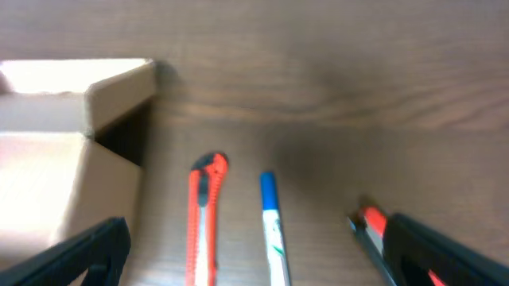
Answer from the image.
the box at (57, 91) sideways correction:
Left: 0.240 meters
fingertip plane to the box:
0.236 meters
